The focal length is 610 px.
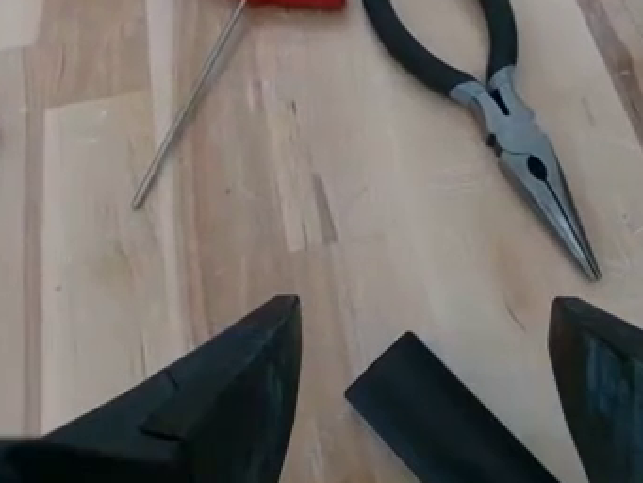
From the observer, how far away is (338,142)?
0.231m

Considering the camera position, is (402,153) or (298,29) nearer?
(402,153)

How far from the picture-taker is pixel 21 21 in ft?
0.887

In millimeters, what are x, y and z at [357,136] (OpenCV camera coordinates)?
(14, -40, 231)

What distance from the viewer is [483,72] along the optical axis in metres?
0.233

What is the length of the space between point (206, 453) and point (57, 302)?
0.178 meters

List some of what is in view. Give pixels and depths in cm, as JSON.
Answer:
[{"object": "pliers", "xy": [491, 87], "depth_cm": 22.0}]

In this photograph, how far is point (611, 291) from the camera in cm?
19.8

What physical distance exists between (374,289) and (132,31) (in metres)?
0.154

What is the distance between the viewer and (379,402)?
0.179 metres

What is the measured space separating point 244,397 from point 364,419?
0.113 metres

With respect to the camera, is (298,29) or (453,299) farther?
(298,29)

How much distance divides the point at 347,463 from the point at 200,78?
156 mm

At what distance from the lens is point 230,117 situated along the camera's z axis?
24.0cm

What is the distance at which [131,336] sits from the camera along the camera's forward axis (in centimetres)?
21.4

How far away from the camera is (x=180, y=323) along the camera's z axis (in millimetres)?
213

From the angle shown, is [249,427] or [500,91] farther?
[500,91]

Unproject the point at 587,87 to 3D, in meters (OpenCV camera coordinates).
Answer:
(0.103, -0.059, 0.226)
